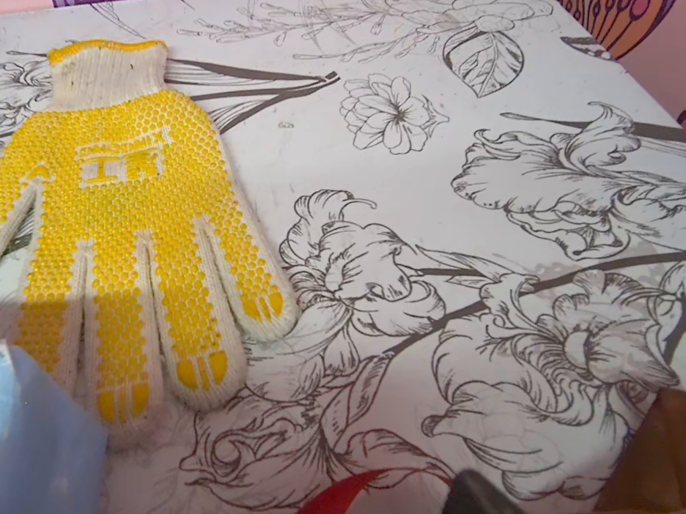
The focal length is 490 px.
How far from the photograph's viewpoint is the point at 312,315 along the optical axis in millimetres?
213

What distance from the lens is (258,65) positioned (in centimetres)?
30.9

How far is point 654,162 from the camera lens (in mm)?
292

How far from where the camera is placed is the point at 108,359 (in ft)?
0.592

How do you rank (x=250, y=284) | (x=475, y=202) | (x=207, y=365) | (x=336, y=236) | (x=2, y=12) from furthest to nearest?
1. (x=2, y=12)
2. (x=475, y=202)
3. (x=336, y=236)
4. (x=250, y=284)
5. (x=207, y=365)

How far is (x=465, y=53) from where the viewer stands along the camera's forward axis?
1.095 ft

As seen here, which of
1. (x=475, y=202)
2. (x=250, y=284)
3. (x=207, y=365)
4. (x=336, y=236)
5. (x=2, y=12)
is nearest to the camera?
(x=207, y=365)

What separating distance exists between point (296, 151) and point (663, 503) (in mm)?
186

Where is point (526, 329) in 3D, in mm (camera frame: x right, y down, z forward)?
(67, 26, 225)

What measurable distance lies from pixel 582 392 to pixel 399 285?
2.77 inches

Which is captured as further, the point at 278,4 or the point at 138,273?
the point at 278,4

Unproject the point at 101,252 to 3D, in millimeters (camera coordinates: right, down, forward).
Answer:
(-109, -1, 205)

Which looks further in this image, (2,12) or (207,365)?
(2,12)

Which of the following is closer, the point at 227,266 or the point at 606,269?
the point at 227,266

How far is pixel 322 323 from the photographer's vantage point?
21.2cm

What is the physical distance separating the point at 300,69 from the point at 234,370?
19.4 cm

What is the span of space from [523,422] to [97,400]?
0.502 ft

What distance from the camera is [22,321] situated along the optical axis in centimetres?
18.1

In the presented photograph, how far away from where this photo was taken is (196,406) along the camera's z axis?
18.0 cm

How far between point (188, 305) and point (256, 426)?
5.2 cm

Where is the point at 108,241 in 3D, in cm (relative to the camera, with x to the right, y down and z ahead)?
(-10.8, -0.6, 20.9)

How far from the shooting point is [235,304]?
8.02 inches

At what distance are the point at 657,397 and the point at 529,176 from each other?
0.110m
